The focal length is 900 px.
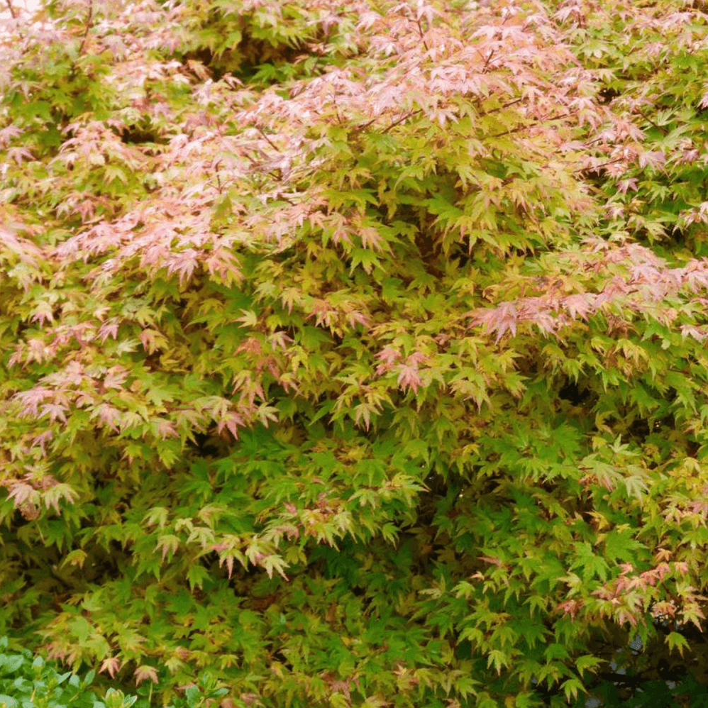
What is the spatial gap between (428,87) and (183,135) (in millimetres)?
1640

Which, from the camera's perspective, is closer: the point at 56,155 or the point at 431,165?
the point at 431,165

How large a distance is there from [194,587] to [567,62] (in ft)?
12.2

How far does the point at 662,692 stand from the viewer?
5828 millimetres

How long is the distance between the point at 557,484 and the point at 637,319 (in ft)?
3.18

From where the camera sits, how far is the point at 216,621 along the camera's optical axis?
15.2ft

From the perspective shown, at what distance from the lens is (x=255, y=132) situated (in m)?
5.02

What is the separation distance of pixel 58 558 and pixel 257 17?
3.58m

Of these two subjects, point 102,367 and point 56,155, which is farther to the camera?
point 56,155

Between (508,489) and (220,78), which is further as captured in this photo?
(220,78)

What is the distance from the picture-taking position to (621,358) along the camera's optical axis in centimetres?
458

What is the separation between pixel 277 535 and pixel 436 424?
95 centimetres

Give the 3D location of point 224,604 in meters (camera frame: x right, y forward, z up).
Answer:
(-0.67, 4.71, -1.31)

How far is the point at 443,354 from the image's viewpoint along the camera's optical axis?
4.46 m

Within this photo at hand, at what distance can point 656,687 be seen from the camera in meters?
5.85

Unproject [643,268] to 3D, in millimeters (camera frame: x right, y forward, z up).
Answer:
(1470, 4590, 434)

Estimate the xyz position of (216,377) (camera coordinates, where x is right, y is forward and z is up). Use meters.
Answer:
(-0.72, 4.72, -0.12)

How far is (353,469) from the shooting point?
452 cm

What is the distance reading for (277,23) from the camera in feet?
19.4

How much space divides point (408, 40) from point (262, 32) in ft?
5.13

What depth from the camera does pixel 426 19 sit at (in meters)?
5.32
